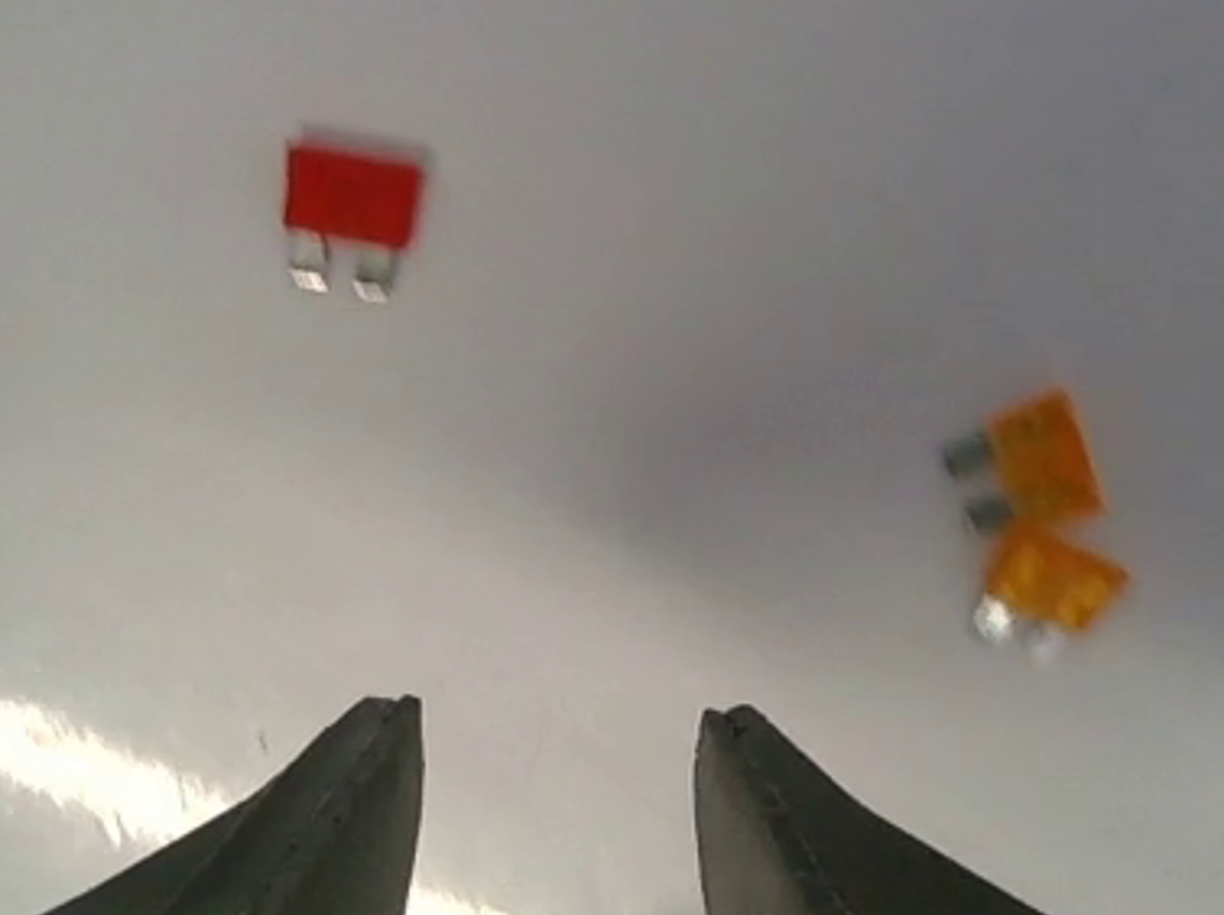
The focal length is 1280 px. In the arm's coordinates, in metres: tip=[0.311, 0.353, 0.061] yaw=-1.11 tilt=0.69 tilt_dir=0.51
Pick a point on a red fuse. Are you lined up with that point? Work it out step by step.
Red fuse: at (352, 206)
Where the gripper would land if lowered straight down: (557, 635)
Error right in the image: about -0.028 m
Error up in the image: about 0.063 m
Image right, in the arm's axes = (cos(yaw), sin(yaw)) = (cos(-1.11), sin(-1.11)) = (0.445, -0.896)
Image up, in the arm's axes = (-sin(yaw), cos(yaw)) = (0.896, 0.445)
Move = error right * image right + error up * image up = -0.028 * (0.445, -0.896) + 0.063 * (0.896, 0.445) = (0.044, 0.053) m
New position = tip + move = (0.311, 0.353) + (0.044, 0.053) = (0.355, 0.406) m
Length of the move = sqrt(0.044^2 + 0.053^2) = 0.069 m
Lined up (within 0.02 m)? 0.069 >= 0.02, so no
